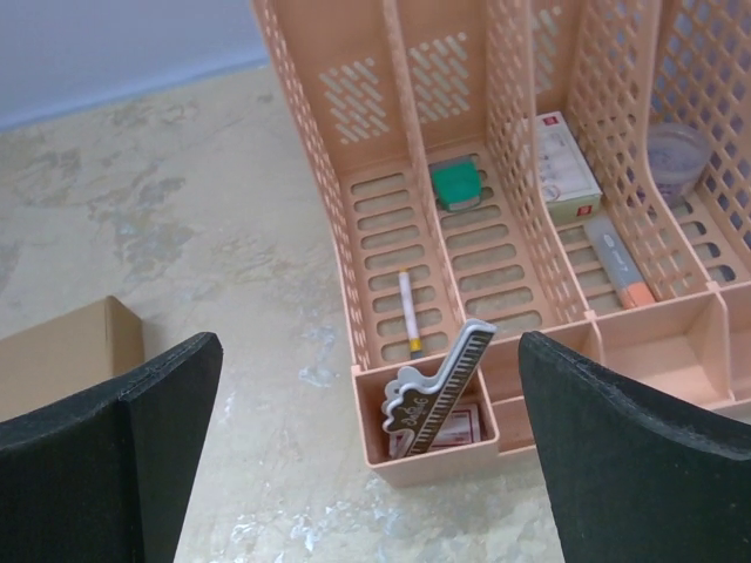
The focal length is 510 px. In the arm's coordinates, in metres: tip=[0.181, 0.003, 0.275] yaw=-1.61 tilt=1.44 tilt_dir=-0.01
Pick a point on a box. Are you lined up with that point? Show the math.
Box: at (72, 352)
Going straight down, the gripper lands at: (444, 494)
Error right in the picture ≈ -0.315 m
Error up in the picture ≈ 0.117 m
Picture right, in the arm's axes = (cos(yaw), sin(yaw)) = (cos(-1.61), sin(-1.61)) = (-0.039, -0.999)
Picture up, in the arm's axes = (-sin(yaw), cos(yaw)) = (0.999, -0.039)
Move = error right * picture right + error up * picture up = -0.315 * (-0.039, -0.999) + 0.117 * (0.999, -0.039) = (0.129, 0.310) m
Goal = tip + move = (0.181, 0.003) + (0.129, 0.310) = (0.310, 0.313) m
Length of the move = sqrt(0.129^2 + 0.310^2) = 0.336 m
Lined up (within 0.02 m)? 0.336 >= 0.02, so no
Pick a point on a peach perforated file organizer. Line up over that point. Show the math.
Peach perforated file organizer: at (514, 61)
Going straight down, the gripper lands at: (444, 494)
Error right in the picture ≈ 0.081 m
Error up in the picture ≈ 0.262 m
Picture right, in the arm's axes = (cos(yaw), sin(yaw)) = (cos(-1.61), sin(-1.61)) = (-0.039, -0.999)
Picture up, in the arm's axes = (-sin(yaw), cos(yaw)) = (0.999, -0.039)
Move = error right * picture right + error up * picture up = 0.081 * (-0.039, -0.999) + 0.262 * (0.999, -0.039) = (0.259, -0.091) m
Goal = tip + move = (0.181, 0.003) + (0.259, -0.091) = (0.440, -0.088) m
Length of the move = sqrt(0.259^2 + (-0.091)^2) = 0.275 m
Lined up before moving (within 0.02 m)? 0.275 >= 0.02, so no
